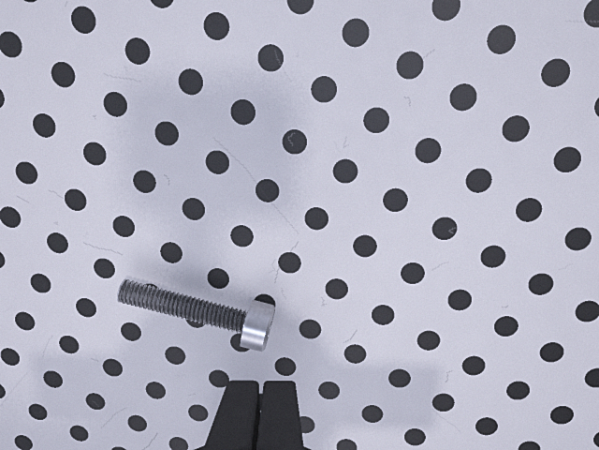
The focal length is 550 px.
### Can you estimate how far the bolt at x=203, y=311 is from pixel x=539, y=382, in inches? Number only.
4.4

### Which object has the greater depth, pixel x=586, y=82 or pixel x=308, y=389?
pixel x=308, y=389

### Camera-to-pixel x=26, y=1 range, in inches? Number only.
6.2

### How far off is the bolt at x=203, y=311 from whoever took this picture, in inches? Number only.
6.8

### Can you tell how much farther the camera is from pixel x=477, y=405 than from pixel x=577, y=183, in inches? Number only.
1.1

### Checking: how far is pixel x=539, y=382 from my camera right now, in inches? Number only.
7.1

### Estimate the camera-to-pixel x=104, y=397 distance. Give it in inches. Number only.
7.9

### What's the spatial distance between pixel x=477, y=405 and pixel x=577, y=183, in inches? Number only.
3.2

